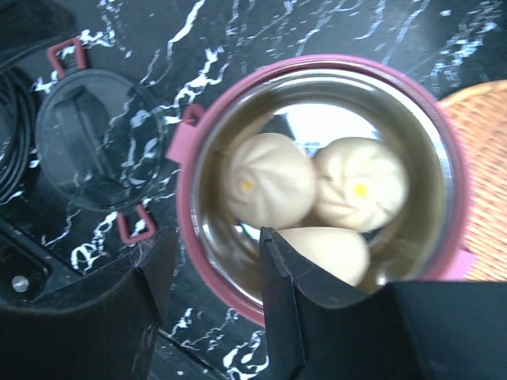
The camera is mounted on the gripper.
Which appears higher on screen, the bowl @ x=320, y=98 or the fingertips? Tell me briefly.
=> The bowl @ x=320, y=98 is higher in the image.
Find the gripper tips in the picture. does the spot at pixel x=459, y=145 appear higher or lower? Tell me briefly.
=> In the picture, the spot at pixel x=459, y=145 appears higher than the gripper tips.
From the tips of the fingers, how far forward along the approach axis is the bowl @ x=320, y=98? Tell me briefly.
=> 74 millimetres forward.
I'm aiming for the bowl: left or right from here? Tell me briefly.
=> right
